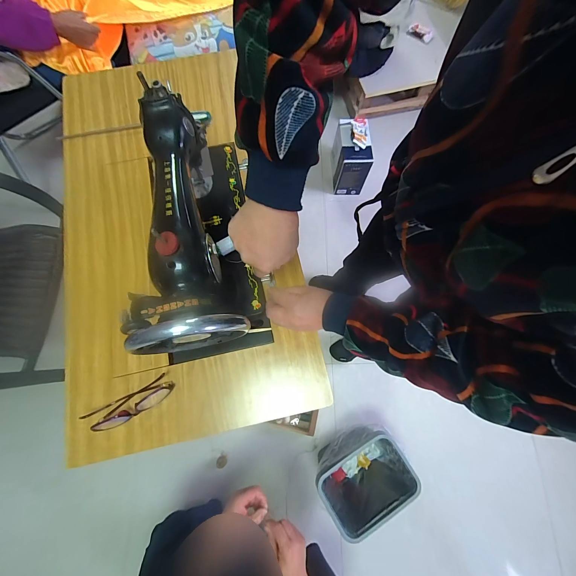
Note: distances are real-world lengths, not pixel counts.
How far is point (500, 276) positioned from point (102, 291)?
0.565 meters

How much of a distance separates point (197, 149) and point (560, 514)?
204.3 cm

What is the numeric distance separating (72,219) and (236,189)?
312 mm

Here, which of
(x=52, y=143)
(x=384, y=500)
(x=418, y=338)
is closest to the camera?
(x=418, y=338)

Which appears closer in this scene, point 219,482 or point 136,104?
point 136,104

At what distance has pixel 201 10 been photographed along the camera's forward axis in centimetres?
106.1

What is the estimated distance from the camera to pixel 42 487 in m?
1.094

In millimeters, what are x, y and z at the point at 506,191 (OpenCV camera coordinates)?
(138, -61, 173)

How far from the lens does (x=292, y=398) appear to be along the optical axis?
1.456 ft

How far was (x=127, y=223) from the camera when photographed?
0.518m

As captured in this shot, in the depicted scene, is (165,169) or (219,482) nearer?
(165,169)

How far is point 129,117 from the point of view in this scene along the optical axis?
588mm

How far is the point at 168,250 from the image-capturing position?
30.6 cm

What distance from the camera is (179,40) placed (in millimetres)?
1061

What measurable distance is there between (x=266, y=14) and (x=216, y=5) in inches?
51.69

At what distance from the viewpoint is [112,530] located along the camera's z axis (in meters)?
1.035

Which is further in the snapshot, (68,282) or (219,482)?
(219,482)

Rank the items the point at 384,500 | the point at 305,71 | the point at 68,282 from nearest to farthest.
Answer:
1. the point at 305,71
2. the point at 68,282
3. the point at 384,500

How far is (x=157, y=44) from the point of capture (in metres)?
1.055

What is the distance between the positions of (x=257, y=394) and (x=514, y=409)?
33.1cm

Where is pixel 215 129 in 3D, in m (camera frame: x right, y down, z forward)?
(-0.154, -0.338, 0.582)

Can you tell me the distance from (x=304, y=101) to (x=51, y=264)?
103.3 centimetres

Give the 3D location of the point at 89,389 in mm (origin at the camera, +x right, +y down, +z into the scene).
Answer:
(-325, 167, 446)
